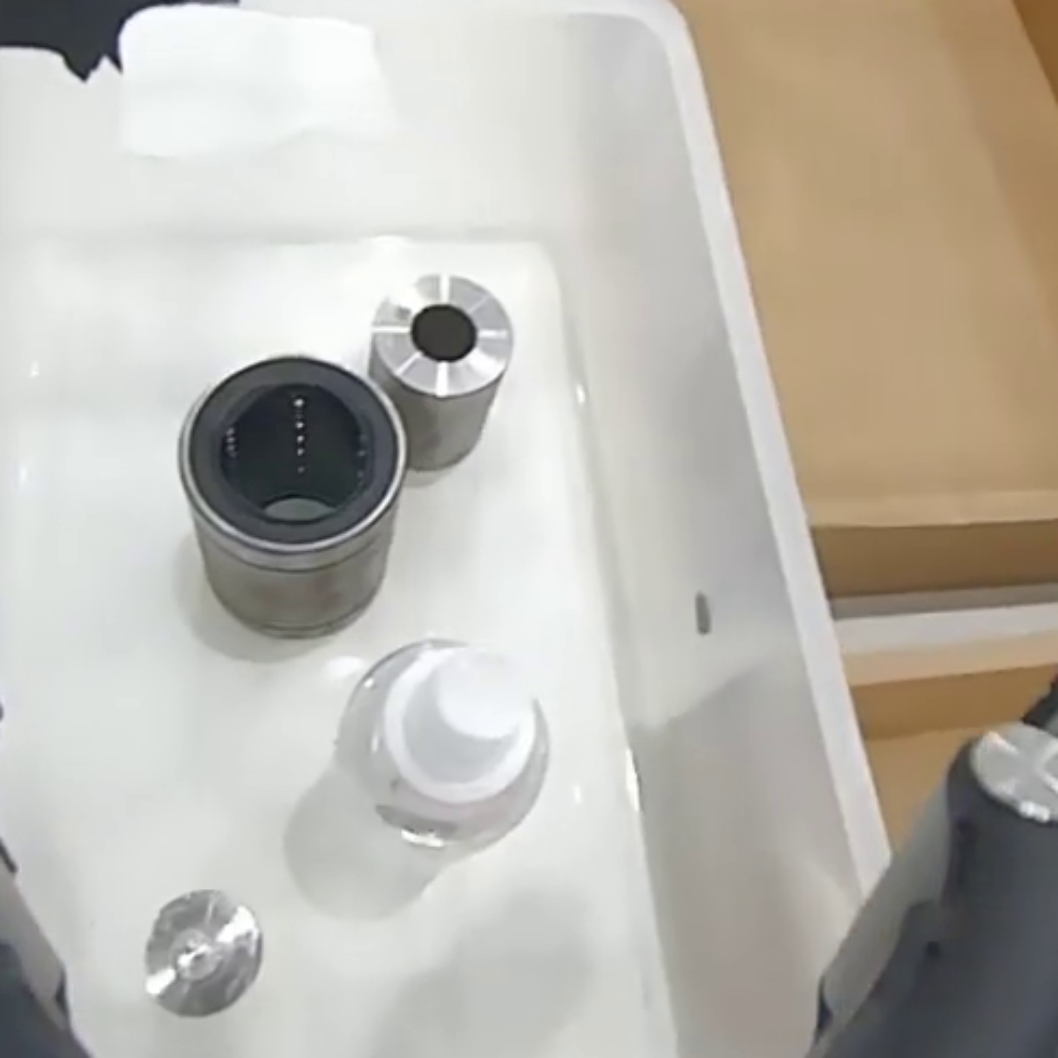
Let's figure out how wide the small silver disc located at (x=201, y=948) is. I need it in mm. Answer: About 24 mm across.
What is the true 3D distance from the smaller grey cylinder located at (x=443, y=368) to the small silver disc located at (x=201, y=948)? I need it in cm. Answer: Close to 14.8 cm.
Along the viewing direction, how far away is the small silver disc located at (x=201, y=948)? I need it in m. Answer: Estimated at 0.214 m.
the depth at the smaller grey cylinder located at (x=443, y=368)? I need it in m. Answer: Somewhere near 0.275 m.
